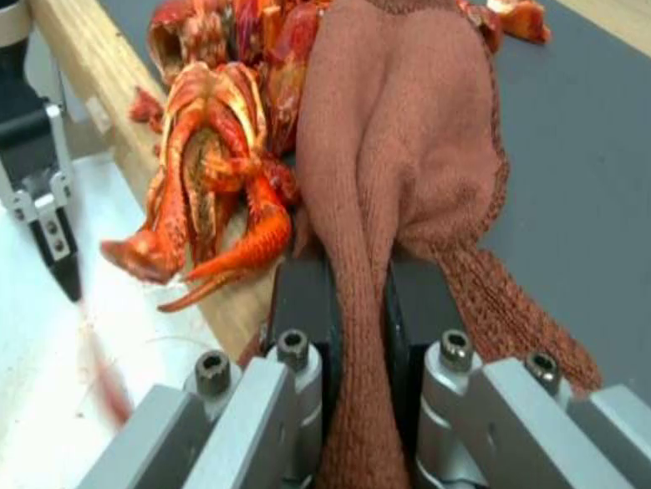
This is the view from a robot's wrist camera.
- Is the point at (271, 158) nearer the camera than the point at (542, 407), or is it the reverse?
A. the point at (271, 158)
B. the point at (542, 407)
- B
- So how far away from us is the point at (648, 33) in this picture?
A. 0.421 metres
B. 0.275 metres
- A
- Tell me the distance from the viewpoint to the point at (207, 203).
A. 0.390 metres
B. 0.226 metres
C. 0.131 metres
- C
- The point at (633, 229) and the point at (269, 457): which is further from the camera?
A. the point at (633, 229)
B. the point at (269, 457)
- A
- How far would I have to move to get from the point at (648, 33) to the point at (207, 203) in a straight line?
A. 0.493 metres
B. 1.138 metres
C. 1.728 metres
D. 0.749 metres
- A
- How far does the camera sit from the point at (579, 226)?
A. 0.347 metres
B. 0.191 metres
- B
- How far is it from the point at (271, 158) over to the point at (269, 457)?
A. 0.095 metres
B. 0.038 metres
C. 0.060 metres
- A
- Estimate how far the point at (579, 226) lies from the point at (542, 407) in the physical scene.
A. 0.153 metres
B. 0.533 metres
C. 0.995 metres
D. 0.285 metres
- A
